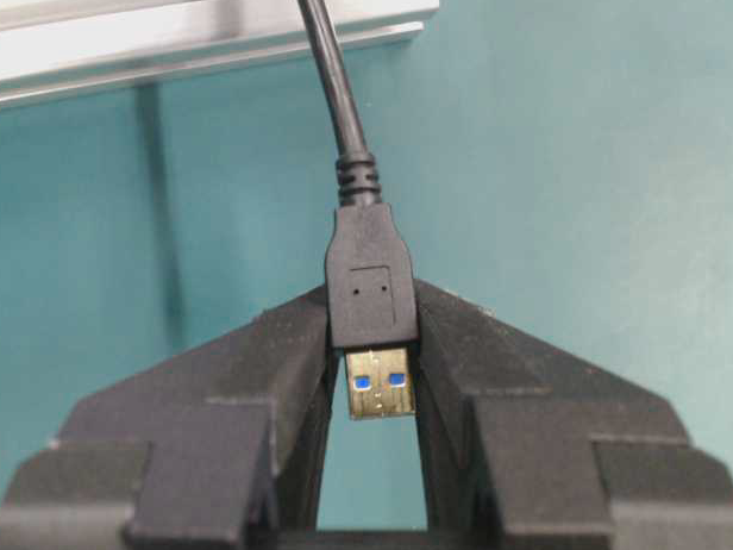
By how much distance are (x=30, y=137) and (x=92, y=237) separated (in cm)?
3.1

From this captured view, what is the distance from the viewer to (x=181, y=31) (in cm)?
17.8

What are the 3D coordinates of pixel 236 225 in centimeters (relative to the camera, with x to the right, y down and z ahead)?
(-3.6, -1.4, 21.0)

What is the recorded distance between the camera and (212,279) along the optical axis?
0.209 m

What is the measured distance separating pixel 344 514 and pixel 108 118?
0.422ft

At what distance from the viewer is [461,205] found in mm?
220

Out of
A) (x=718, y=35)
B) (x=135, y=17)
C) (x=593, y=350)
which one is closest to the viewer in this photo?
(x=593, y=350)

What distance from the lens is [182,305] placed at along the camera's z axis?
208mm

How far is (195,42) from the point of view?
17.8 cm

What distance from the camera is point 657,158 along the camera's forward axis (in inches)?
9.01

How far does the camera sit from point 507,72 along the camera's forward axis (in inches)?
8.68

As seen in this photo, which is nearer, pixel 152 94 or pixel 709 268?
pixel 152 94

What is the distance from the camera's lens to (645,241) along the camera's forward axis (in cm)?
22.9

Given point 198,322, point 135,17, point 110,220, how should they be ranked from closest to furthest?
point 198,322 → point 135,17 → point 110,220

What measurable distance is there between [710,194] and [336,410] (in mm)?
131

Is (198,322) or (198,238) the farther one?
(198,238)

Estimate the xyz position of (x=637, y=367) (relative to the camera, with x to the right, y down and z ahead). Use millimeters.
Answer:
(38, 13, 108)

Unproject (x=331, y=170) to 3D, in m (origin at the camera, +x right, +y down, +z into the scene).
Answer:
(-0.010, -0.029, 0.213)

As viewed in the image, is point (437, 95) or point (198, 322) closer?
point (198, 322)

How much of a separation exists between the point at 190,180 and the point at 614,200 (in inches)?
4.88

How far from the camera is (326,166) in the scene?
0.213m

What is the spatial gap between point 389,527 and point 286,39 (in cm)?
13.8

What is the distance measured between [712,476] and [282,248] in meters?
0.143
